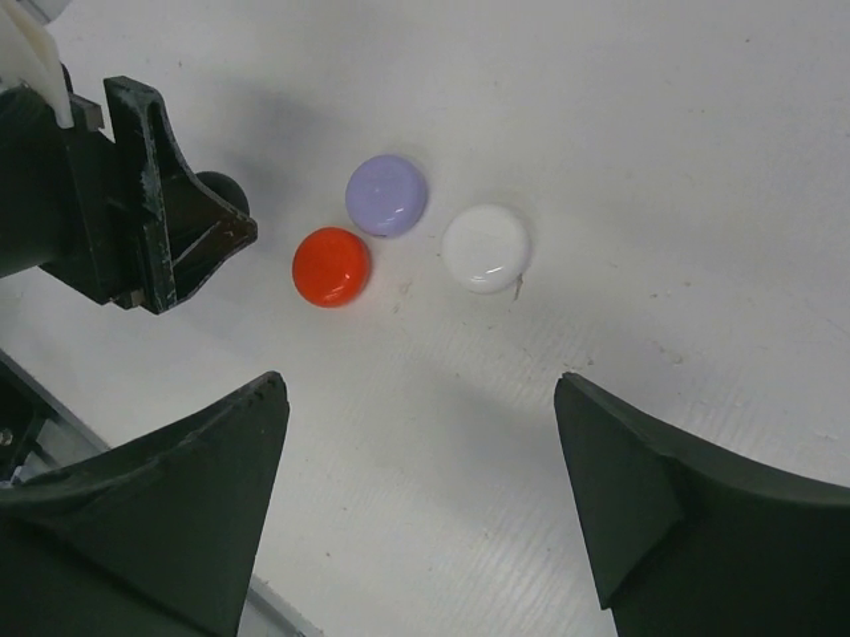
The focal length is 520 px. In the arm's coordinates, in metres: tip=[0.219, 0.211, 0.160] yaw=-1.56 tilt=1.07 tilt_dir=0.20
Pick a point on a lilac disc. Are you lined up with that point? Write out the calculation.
Lilac disc: pixel (388, 191)
Spot straight below the gripper: (511, 393)
Error right in the image: about -0.065 m
Error up in the image: about 0.117 m
Image right, in the arm's axes = (cos(yaw), sin(yaw)) = (cos(-1.56), sin(-1.56)) = (0.011, -1.000)
Image up, in the arm's axes = (-sin(yaw), cos(yaw)) = (1.000, 0.011)
Move = error right * image right + error up * image up = -0.065 * (0.011, -1.000) + 0.117 * (1.000, 0.011) = (0.116, 0.066) m
New position = tip + move = (0.219, 0.211) + (0.116, 0.066) = (0.335, 0.277) m
Length of the move = sqrt(0.116^2 + 0.066^2) = 0.133 m
Lined up (within 0.02 m)? 0.133 >= 0.02, so no
